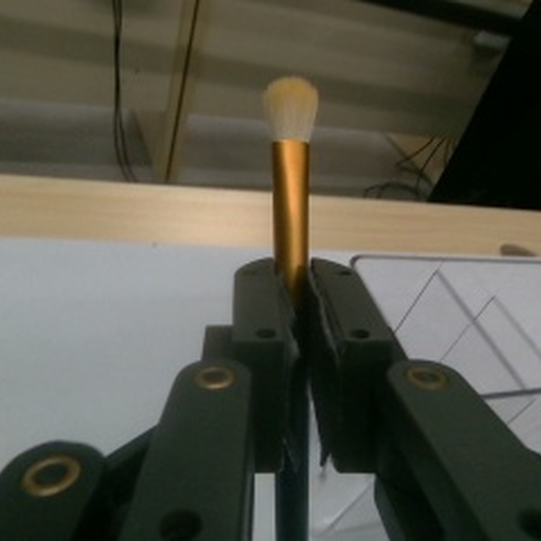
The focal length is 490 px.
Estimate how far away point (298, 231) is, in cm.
9.1
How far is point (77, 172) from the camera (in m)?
1.481
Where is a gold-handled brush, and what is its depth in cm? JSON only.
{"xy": [289, 100], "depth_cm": 9.3}
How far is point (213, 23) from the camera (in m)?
1.304
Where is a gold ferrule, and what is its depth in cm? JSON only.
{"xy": [289, 152], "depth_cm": 9.1}
